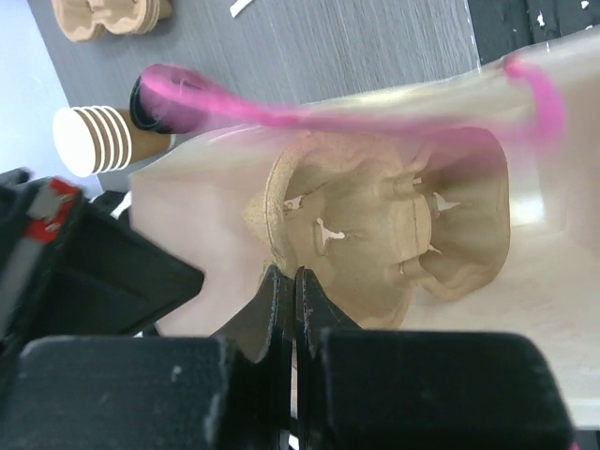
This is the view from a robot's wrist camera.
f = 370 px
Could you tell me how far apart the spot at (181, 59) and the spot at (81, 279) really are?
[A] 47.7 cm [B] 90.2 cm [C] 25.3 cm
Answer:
[A] 47.7 cm
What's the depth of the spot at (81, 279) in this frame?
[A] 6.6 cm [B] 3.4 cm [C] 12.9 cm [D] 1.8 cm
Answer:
[C] 12.9 cm
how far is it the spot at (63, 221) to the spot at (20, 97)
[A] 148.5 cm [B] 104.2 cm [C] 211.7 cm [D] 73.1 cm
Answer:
[D] 73.1 cm
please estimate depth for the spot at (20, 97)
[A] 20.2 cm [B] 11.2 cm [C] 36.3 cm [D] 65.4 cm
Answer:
[D] 65.4 cm
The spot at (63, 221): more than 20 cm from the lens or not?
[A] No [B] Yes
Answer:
[A] No
